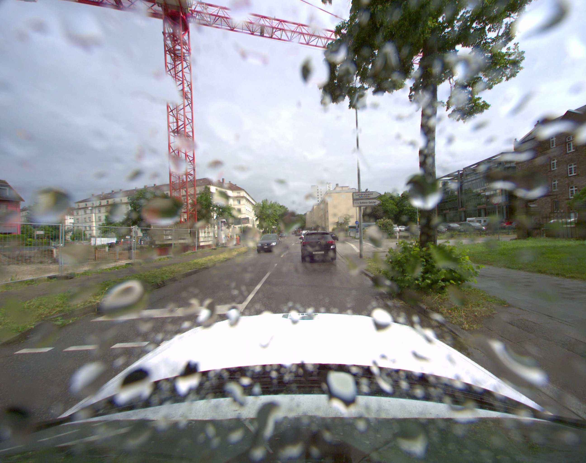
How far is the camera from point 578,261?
6229 millimetres

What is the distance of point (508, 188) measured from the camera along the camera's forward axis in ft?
161

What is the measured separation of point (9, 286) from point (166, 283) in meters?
4.43

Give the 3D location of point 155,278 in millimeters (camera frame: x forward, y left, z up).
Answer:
(7430, 4795, -1626)

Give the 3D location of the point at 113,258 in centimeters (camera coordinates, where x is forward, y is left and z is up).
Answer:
(3789, 3166, -475)

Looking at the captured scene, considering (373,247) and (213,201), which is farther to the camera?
(213,201)

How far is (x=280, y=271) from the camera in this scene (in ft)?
27.8

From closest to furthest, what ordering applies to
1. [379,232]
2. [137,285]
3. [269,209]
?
[137,285] → [379,232] → [269,209]

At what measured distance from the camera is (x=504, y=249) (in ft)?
31.6

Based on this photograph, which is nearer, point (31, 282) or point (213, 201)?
point (31, 282)

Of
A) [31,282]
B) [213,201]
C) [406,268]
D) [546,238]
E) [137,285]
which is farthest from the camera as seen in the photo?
[213,201]

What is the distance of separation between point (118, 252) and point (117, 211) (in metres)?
50.8

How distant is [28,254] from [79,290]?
47.8 m

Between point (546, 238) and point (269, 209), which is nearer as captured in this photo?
point (546, 238)

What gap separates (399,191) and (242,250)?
13809 millimetres

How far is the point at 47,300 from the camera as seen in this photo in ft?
16.1

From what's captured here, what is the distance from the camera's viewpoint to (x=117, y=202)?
251ft

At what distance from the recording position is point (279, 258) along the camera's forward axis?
12522 mm

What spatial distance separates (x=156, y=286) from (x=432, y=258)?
8.02 meters

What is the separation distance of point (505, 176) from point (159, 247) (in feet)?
224

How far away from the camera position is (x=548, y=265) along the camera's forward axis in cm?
620

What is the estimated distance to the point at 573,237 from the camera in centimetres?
1220

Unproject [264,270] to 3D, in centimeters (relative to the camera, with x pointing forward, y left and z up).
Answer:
(887, 131, -159)
